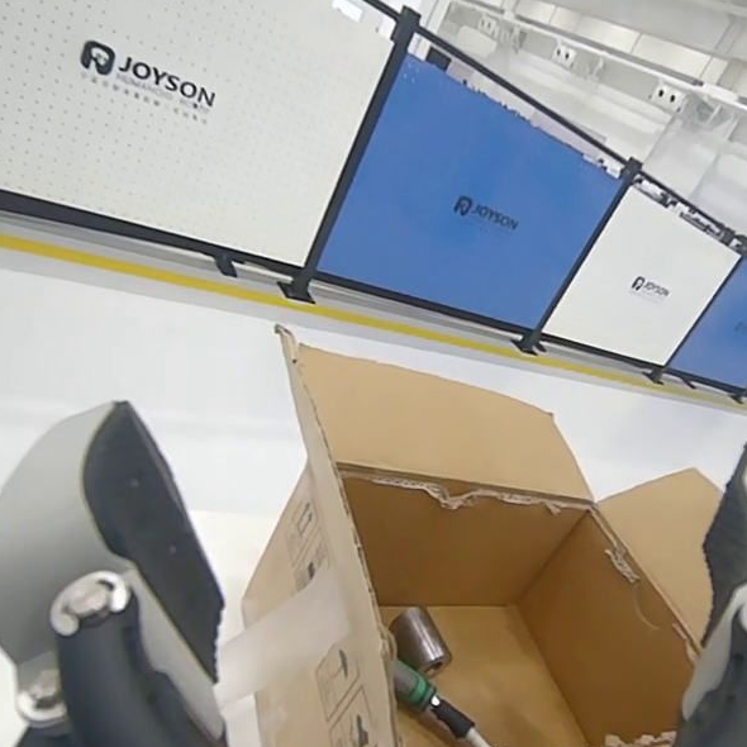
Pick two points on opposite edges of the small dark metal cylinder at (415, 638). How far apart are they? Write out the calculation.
Real span ≈ 6.2 cm
Edge pixels: (399, 609), (434, 673)
Span in pixels = √((434 − 399)² + (673 − 609)²) = 73 px
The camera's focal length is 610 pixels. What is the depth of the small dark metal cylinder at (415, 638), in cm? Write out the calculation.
Depth = focal length × real span / span in pixels = 610 × 6.2 / 73 = 51.8 cm
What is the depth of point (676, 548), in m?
0.565
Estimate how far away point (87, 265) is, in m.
2.010
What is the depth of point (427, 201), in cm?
263.0
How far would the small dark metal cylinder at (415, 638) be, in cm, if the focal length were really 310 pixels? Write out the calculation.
Depth = focal length × real span / span in pixels = 310 × 6.2 / 73 = 26.3 cm
